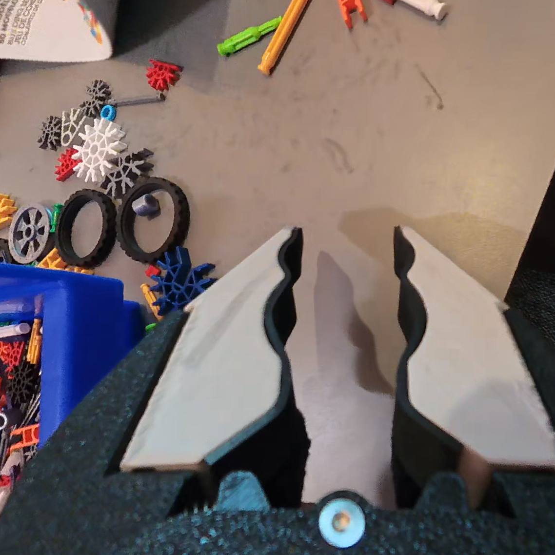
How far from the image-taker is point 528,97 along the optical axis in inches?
5.11

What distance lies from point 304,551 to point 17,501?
4.4 cm

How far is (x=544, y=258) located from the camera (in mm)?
267

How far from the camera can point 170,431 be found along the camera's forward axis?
0.072 metres

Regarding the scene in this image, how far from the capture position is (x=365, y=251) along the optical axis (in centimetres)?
16.0

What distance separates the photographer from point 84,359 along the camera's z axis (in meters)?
0.174

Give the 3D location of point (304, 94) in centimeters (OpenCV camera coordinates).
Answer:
(1.5, -8.6, 18.3)

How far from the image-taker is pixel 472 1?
144 mm

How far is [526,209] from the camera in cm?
12.7

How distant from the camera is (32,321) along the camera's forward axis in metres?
0.261

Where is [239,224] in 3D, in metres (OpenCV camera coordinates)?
(-0.015, -0.026, 0.196)

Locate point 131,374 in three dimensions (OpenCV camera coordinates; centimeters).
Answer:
(-2.7, 1.9, 8.4)

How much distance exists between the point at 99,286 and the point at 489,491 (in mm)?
165

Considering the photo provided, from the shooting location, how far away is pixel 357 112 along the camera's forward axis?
167 millimetres
